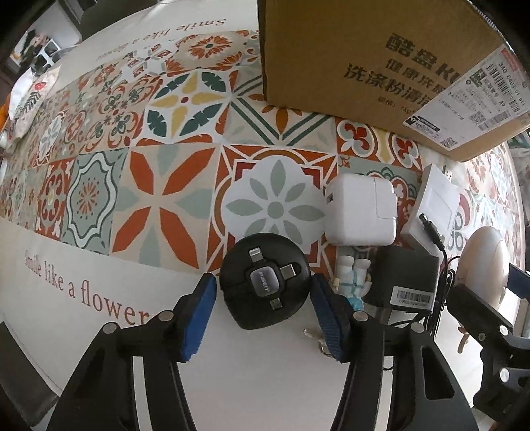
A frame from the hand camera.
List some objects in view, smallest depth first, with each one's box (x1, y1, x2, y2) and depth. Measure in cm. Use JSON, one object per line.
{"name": "black power adapter", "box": [363, 246, 440, 316], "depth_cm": 10.4}
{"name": "white charger", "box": [325, 173, 398, 246], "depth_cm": 11.0}
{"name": "black cable", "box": [418, 213, 445, 253], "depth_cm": 11.4}

